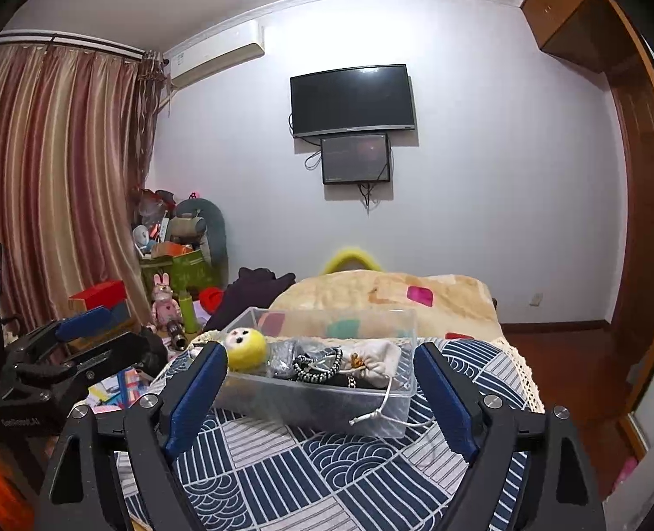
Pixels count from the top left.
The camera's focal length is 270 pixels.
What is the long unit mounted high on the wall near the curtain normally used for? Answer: It is normally used to cool or heat the air in a room.
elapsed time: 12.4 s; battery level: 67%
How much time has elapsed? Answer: The elapsed time is 12.4 s.
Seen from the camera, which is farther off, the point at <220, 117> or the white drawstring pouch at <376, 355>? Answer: the point at <220, 117>
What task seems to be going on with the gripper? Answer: The gripper seems to be handling or sorting items in a clear plastic bin on the table.
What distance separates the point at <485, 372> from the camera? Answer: 10.3 inches
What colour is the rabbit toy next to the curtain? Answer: The rabbit toy is pink.
